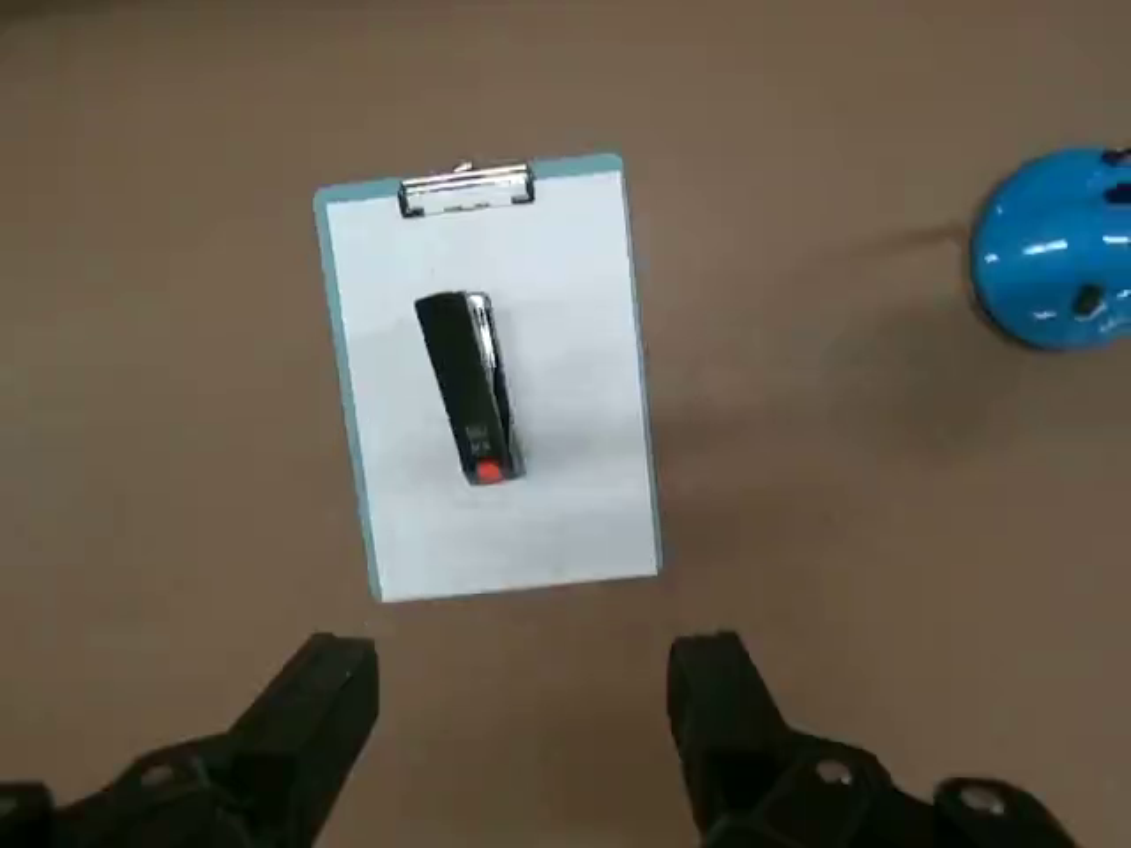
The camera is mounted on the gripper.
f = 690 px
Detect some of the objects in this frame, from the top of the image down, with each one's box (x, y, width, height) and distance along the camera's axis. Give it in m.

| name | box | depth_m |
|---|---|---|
| blue round object | [970, 148, 161, 202] | 0.466 |
| clipboard with white paper | [315, 154, 346, 447] | 0.483 |
| black stapler | [415, 292, 108, 194] | 0.439 |

